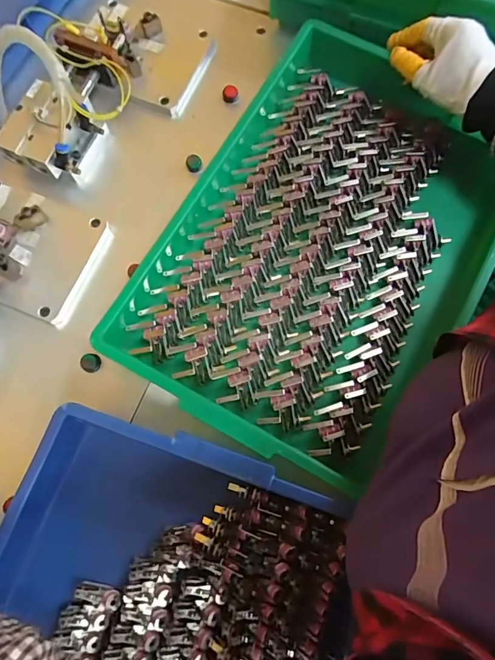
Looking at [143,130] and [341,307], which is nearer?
[341,307]

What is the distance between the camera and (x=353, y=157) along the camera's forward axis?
1.438 feet

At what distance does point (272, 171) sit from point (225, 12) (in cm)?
23.2

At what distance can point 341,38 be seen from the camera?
1.489 feet

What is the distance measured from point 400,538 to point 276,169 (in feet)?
1.182

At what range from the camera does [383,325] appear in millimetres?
391

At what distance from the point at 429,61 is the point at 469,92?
5.1cm

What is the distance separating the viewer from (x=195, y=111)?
0.487 meters

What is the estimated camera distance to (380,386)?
38.1cm

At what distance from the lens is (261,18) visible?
1.708 feet

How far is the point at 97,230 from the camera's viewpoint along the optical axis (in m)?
0.445

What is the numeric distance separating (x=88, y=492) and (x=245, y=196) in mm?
318

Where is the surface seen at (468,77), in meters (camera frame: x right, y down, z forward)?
(0.201, -0.229, 0.379)

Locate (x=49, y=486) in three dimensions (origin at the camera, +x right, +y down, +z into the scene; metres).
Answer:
(-0.168, 0.134, 0.362)

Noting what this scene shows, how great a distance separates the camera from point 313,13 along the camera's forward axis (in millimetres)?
484

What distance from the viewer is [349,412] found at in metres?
0.368

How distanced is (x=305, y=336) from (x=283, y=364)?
0.033 meters

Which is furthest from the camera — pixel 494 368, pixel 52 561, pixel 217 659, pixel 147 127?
pixel 147 127

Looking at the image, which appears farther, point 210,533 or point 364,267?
point 364,267

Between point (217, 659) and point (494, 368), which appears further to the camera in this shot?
point (217, 659)

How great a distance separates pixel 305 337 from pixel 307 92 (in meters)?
0.277

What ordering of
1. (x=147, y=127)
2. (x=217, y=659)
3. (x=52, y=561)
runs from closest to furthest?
(x=217, y=659)
(x=52, y=561)
(x=147, y=127)

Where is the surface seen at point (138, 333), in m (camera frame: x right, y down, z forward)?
(-0.104, 0.004, 0.410)
